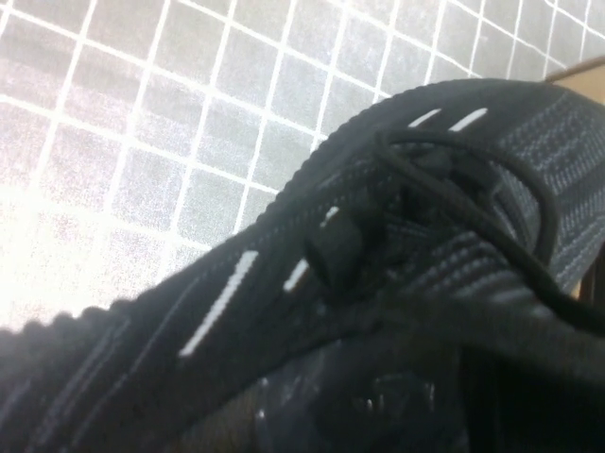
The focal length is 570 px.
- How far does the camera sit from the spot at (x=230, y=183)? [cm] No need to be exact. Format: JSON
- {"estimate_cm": 36}
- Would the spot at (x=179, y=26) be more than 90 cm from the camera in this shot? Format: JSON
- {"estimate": false}
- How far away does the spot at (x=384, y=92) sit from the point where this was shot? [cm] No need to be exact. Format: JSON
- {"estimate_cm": 41}
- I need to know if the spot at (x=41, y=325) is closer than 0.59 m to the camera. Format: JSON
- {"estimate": true}
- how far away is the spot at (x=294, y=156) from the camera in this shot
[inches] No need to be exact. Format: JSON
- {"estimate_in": 15}
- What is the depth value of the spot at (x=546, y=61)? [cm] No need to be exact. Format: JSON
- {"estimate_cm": 49}
